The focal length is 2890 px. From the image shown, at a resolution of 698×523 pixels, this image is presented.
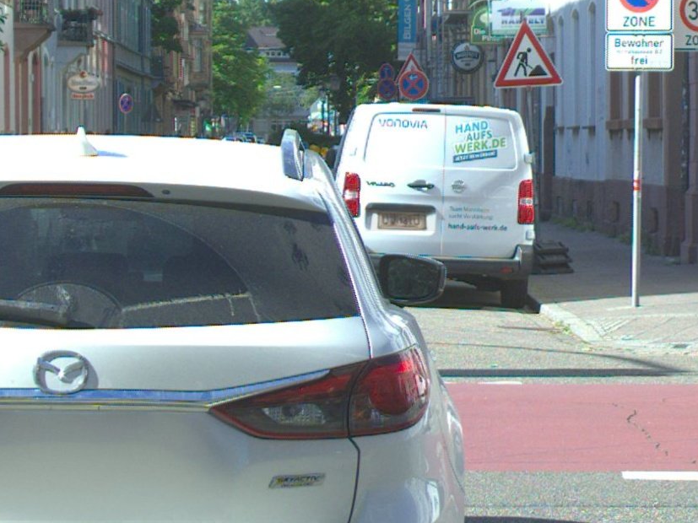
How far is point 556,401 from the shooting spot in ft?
49.7

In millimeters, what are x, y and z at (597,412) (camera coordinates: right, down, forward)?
(1252, 755, 14591)

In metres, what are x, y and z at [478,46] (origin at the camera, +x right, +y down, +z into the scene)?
(3.01, -4.95, 66.92)

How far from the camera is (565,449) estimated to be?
43.1 ft

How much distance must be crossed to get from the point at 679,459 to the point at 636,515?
1730mm

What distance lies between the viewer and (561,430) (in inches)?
545

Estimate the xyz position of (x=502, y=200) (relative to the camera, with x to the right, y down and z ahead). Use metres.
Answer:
(1.41, -0.55, 26.49)

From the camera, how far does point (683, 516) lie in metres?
11.0

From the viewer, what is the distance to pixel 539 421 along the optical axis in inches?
561

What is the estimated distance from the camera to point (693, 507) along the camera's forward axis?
11282mm

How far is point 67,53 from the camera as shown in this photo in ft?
261

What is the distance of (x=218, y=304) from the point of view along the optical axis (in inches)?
239

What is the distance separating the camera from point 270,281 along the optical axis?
641 cm
